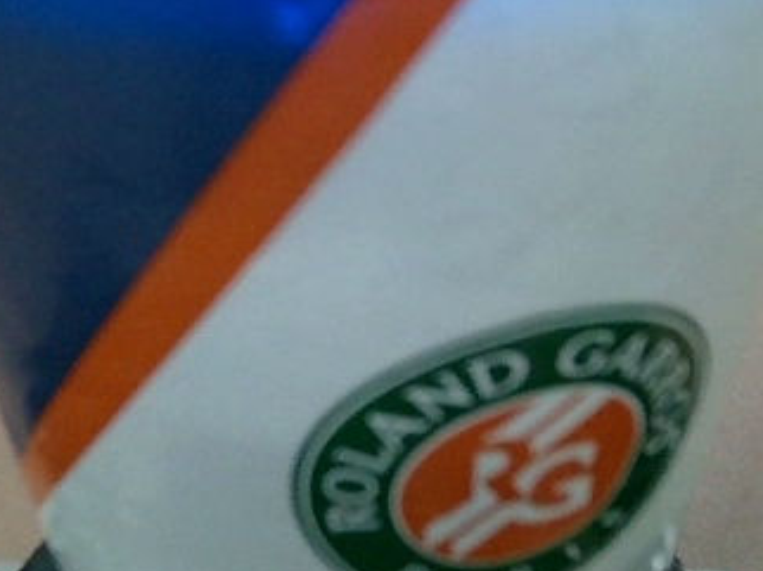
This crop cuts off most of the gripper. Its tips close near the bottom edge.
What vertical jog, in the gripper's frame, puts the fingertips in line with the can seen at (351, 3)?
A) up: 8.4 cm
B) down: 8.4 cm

A) up: 8.4 cm

